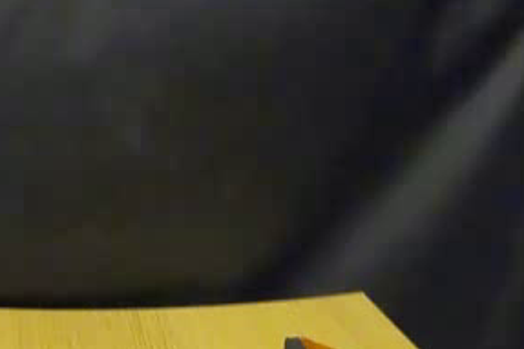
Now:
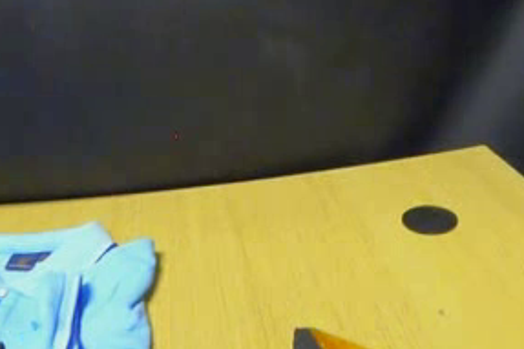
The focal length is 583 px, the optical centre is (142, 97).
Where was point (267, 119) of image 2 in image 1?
[79, 238]
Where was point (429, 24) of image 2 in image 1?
[329, 138]
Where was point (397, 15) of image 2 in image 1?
[291, 121]
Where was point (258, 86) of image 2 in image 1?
[75, 193]
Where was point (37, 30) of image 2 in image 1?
out of view
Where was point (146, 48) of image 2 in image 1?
out of view
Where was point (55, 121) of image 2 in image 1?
out of view
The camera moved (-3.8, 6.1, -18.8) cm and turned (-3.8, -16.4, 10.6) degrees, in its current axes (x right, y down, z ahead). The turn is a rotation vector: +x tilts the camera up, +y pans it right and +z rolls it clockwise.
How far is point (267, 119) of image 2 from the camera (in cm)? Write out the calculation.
Match in image 1: (79, 238)
Lens distortion: too large to triangulate
Depth by eye ≈ 62.2 cm
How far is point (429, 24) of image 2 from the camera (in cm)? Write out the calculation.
Match in image 1: (329, 138)
Lens distortion: too large to triangulate
Depth by eye ≈ 59.5 cm
